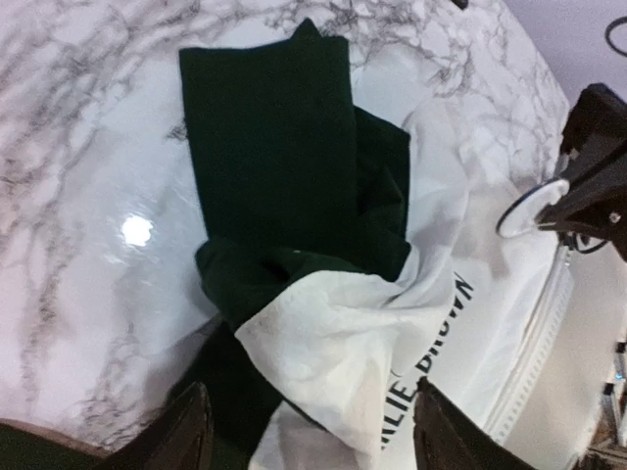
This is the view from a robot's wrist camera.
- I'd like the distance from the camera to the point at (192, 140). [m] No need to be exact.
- 0.20 meters
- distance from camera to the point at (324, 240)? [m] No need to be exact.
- 0.21 meters
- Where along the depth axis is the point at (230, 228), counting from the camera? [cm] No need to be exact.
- 20 centimeters
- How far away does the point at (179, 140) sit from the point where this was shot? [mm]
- 194 millimeters
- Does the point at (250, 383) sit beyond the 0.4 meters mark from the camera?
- nope
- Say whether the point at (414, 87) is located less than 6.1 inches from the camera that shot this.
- nope
